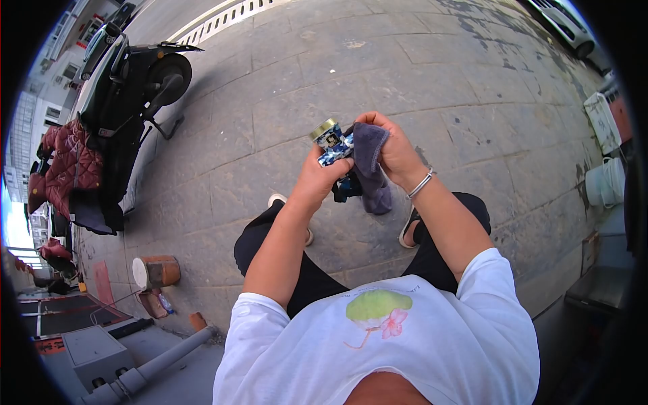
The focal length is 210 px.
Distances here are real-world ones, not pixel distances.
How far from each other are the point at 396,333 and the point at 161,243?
128.4 centimetres

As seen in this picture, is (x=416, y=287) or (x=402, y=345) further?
(x=416, y=287)

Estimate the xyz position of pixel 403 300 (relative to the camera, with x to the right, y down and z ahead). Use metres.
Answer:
(0.125, 0.150, 0.279)

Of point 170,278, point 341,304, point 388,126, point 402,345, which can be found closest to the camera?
point 402,345

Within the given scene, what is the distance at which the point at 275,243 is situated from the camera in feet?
1.009

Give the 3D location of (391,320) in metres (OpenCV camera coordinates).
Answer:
(0.098, 0.165, 0.248)

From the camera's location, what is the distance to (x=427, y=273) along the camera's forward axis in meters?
0.383

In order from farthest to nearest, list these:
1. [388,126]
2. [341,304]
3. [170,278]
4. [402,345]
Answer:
1. [170,278]
2. [341,304]
3. [388,126]
4. [402,345]

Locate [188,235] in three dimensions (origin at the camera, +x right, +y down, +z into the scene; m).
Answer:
(-0.731, 0.173, 0.956)

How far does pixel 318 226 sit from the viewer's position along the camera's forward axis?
32.76 inches

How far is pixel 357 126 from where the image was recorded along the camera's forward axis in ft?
0.900

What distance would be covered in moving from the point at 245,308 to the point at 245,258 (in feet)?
0.443

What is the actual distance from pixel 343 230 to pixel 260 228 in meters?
0.437

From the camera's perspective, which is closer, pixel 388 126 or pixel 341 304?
pixel 388 126

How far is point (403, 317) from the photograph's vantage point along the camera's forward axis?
23.3 centimetres

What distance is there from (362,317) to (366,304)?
31 millimetres

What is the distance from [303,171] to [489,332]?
33.3cm

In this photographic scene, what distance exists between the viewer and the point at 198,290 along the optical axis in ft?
2.961

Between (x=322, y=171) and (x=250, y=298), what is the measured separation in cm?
23.5

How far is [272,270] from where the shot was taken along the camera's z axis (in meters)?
0.313

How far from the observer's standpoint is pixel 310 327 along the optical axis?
26.8 cm

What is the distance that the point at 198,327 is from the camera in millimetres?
798
